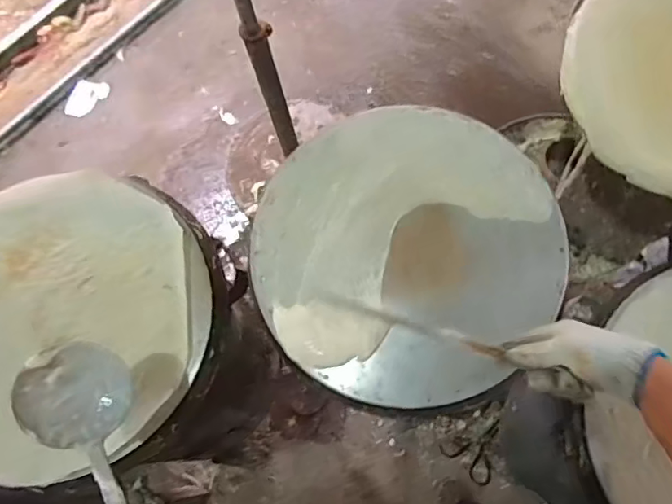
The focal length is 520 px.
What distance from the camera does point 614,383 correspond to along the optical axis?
48.1cm

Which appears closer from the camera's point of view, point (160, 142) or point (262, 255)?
point (262, 255)

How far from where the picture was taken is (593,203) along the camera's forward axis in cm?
89.6

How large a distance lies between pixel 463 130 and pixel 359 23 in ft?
4.428

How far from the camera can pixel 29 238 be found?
72.3 cm

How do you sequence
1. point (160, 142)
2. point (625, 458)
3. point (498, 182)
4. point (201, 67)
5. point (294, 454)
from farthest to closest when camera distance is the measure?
point (201, 67) > point (160, 142) > point (294, 454) > point (498, 182) > point (625, 458)

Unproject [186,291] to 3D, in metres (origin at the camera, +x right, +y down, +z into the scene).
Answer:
(-0.186, 0.053, 0.670)

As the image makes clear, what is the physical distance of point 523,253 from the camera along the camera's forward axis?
657 mm

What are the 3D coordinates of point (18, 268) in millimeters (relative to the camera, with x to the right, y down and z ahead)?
(-409, 25, 712)

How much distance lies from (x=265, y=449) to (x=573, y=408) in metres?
0.956

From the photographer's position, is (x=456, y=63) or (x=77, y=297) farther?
(x=456, y=63)

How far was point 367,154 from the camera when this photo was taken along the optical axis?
2.321 feet

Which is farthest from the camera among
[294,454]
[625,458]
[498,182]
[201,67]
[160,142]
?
[201,67]

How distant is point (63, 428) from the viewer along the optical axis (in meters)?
0.494

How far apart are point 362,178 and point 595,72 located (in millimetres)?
330

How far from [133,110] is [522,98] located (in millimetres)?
1325

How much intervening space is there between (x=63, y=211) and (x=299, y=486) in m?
0.946

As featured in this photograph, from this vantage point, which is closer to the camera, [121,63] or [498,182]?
[498,182]

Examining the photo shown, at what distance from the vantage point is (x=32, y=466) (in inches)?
25.28

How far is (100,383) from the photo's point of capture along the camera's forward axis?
51.6cm

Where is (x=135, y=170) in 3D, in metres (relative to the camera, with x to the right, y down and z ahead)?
(-0.625, -0.247, 1.740)

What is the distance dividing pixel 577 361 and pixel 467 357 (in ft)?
0.441

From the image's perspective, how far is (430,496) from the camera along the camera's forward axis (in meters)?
1.298
